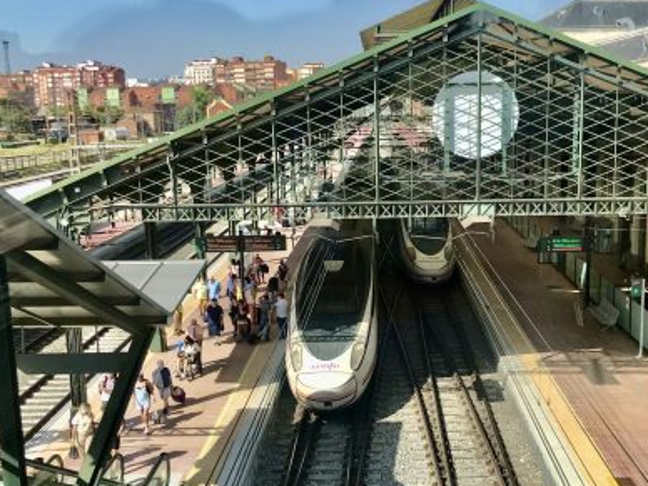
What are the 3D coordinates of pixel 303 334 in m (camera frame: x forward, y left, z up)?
(13.68, 0.33, -1.50)

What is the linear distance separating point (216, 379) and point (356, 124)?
5548mm

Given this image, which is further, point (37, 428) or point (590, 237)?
point (590, 237)

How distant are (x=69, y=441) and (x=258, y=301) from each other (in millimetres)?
9883

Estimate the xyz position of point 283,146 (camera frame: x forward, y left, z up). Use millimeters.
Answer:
(15794, 757, 1812)

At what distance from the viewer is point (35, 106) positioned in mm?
10340

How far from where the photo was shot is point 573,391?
1342 centimetres

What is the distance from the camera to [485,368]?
647 inches

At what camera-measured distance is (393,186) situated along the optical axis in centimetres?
2222

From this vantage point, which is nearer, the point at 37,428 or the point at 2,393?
the point at 2,393

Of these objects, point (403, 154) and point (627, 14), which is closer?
point (403, 154)

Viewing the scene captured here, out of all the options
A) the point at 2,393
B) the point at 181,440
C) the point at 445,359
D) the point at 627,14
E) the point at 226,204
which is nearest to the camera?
the point at 2,393

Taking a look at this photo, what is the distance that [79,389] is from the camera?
481 inches

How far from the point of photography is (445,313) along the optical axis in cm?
2104

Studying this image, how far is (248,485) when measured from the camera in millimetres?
11162

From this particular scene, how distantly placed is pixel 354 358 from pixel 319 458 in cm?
165

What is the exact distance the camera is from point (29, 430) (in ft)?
42.4

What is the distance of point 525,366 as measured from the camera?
48.4 feet

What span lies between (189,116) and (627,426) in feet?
63.1

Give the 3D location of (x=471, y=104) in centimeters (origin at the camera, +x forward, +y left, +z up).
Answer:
(1464, -261, 245)

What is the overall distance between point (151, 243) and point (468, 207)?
19.9 feet

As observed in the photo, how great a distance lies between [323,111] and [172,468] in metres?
7.02

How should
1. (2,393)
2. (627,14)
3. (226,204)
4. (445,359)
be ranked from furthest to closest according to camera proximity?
(627,14), (445,359), (226,204), (2,393)
